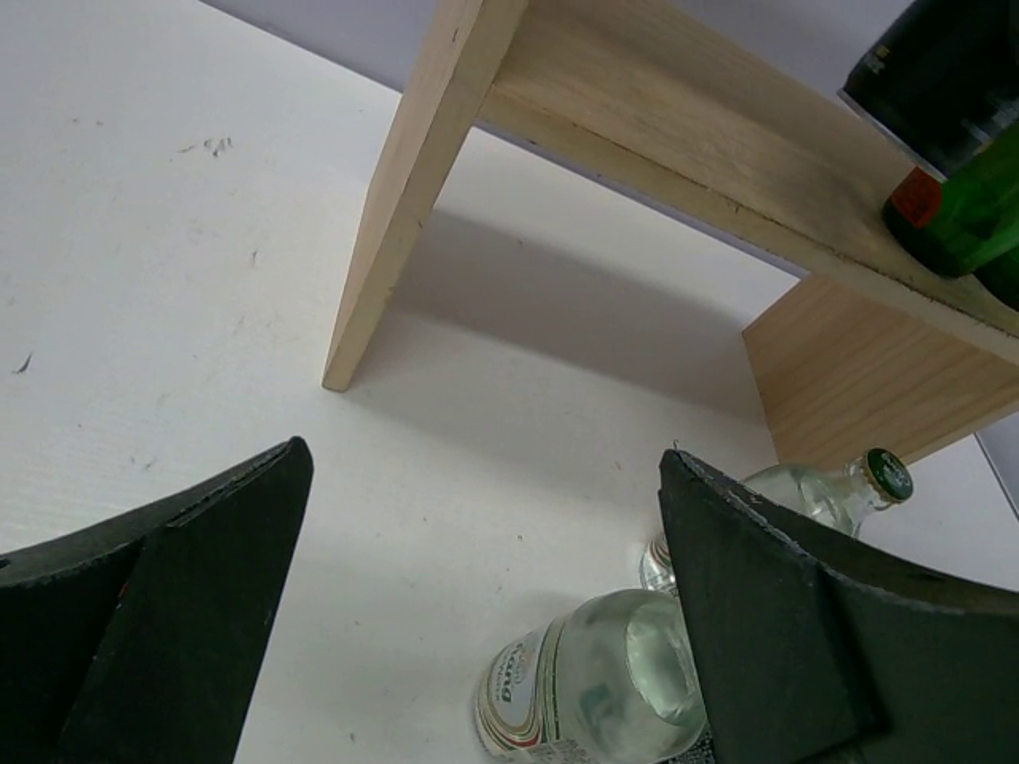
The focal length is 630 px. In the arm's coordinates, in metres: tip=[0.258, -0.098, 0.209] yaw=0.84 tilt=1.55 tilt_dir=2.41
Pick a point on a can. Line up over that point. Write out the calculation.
Can: at (935, 83)
Where the gripper would land: (302, 658)
Gap right in the picture ≈ 0.120 m
Gap up in the picture ≈ 0.133 m
Picture right, in the arm's axes = (cos(yaw), sin(yaw)) = (cos(0.84), sin(0.84)) = (0.667, 0.745)
Picture up, in the arm's axes = (-sin(yaw), cos(yaw)) = (-0.745, 0.667)
Move = gap right × picture right + gap up × picture up = 0.120 × (0.667, 0.745) + 0.133 × (-0.745, 0.667) = (-0.019, 0.178) m
Target = tip + move = (0.258, -0.098) + (-0.019, 0.178) = (0.239, 0.080) m
Distance to move = √((-0.019)² + 0.178²) = 0.179 m
Lined up to begin with (within 0.02 m)? 0.179 ≥ 0.02, so no
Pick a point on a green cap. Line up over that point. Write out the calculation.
Green cap: at (886, 470)
Where the gripper would land: (302, 658)
Gap right in the picture ≈ 0.219 m
Gap up in the picture ≈ 0.074 m
Picture right, in the arm's axes = (cos(yaw), sin(yaw)) = (cos(0.84), sin(0.84)) = (0.667, 0.745)
Picture up, in the arm's axes = (-sin(yaw), cos(yaw)) = (-0.745, 0.667)
Move = gap right × picture right + gap up × picture up = 0.219 × (0.667, 0.745) + 0.074 × (-0.745, 0.667) = (0.091, 0.213) m
Target = tip + move = (0.258, -0.098) + (0.091, 0.213) = (0.349, 0.115) m
Distance to move = √(0.091² + 0.213²) = 0.232 m
Lined up to begin with (within 0.02 m)? 0.232 ≥ 0.02, so no
